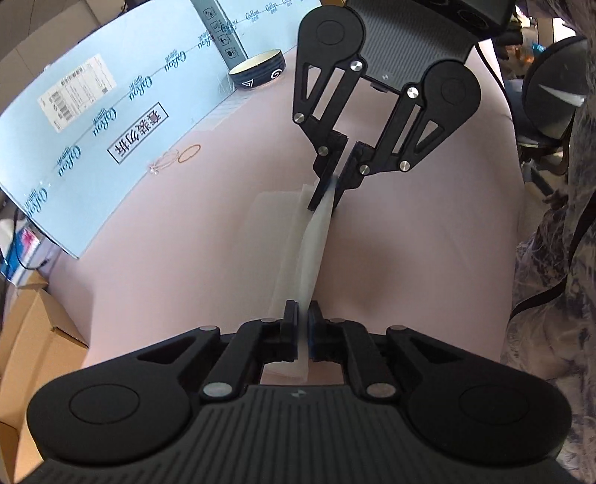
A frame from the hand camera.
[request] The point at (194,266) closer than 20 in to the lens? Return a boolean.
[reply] True
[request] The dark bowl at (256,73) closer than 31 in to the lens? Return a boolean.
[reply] True
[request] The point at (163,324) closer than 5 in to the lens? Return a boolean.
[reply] False
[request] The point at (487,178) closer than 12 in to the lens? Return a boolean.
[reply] True
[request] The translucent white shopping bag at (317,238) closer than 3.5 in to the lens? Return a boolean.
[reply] False
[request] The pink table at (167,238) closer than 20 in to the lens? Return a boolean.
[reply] True
